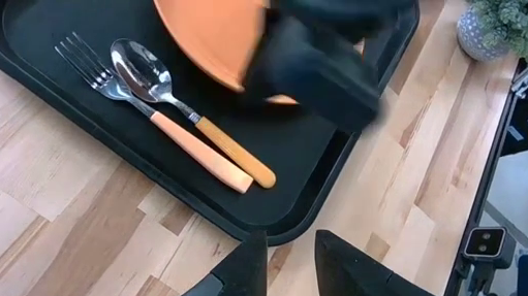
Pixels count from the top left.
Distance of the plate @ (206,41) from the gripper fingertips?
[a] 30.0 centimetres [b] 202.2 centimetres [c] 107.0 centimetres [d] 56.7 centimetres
[a] 30.0 centimetres
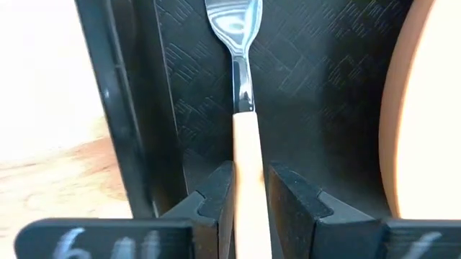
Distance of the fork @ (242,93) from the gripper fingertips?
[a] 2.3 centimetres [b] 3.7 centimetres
[b] 3.7 centimetres
